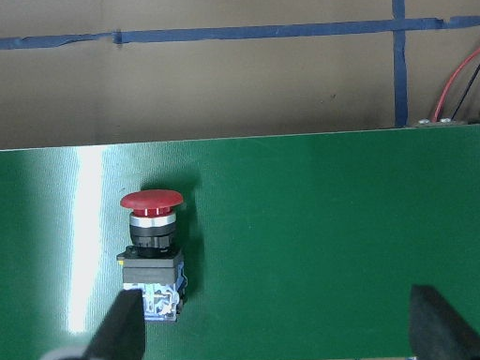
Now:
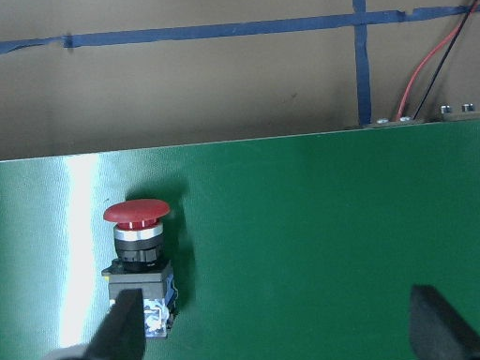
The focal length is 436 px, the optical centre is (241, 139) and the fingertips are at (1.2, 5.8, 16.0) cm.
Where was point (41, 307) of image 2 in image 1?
[56, 290]
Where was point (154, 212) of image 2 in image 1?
[168, 201]
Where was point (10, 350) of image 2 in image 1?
[25, 330]
